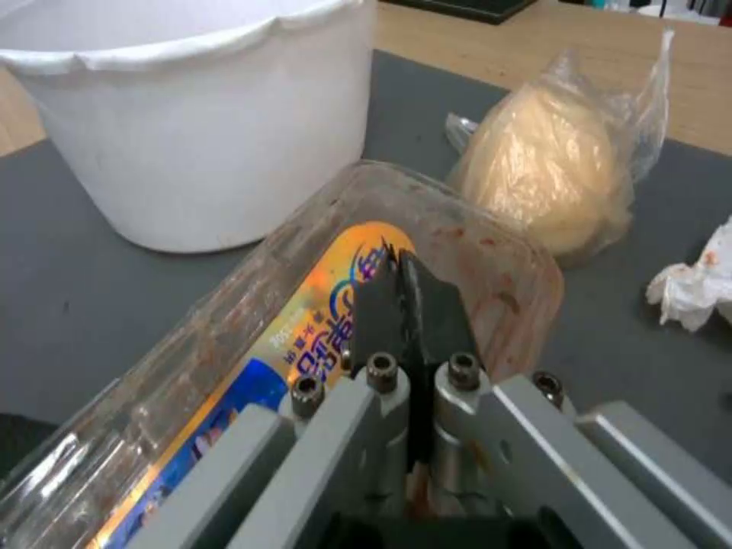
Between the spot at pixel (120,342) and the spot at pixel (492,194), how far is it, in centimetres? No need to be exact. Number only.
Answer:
20
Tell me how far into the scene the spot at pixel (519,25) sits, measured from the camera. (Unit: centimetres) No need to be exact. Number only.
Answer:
44
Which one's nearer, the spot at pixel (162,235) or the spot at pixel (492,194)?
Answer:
spot at pixel (492,194)
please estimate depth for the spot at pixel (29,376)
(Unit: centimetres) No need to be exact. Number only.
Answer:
19
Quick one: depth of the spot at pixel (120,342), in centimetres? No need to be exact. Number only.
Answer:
19
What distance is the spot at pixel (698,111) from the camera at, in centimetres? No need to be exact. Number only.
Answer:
29
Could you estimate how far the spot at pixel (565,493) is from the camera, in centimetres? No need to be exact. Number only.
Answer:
6
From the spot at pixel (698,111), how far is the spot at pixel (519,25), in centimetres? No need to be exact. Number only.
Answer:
22
